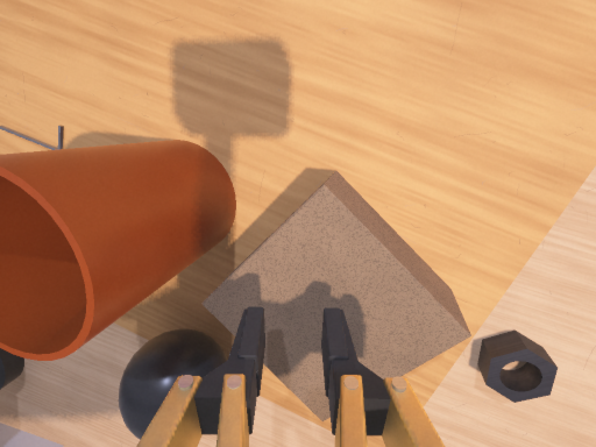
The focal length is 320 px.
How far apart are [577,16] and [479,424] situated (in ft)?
0.77

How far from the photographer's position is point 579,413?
0.19 m

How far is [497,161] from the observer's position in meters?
0.16

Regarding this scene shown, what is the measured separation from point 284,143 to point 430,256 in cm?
10.7

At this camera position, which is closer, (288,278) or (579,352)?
(288,278)

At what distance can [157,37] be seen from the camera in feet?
0.61

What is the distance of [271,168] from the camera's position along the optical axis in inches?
7.55

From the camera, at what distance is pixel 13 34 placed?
0.677 ft

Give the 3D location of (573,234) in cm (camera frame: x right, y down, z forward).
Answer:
(14.2, 0.6, 16.4)

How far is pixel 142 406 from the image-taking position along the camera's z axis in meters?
0.18

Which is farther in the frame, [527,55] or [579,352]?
[579,352]

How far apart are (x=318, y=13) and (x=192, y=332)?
0.21 m

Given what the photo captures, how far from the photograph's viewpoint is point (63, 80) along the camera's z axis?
20.8 cm

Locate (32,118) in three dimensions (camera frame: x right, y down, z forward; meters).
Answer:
(-0.187, -0.074, 0.223)

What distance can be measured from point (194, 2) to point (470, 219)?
0.19 meters

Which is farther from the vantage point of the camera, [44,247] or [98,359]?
[98,359]

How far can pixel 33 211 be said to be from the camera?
152mm
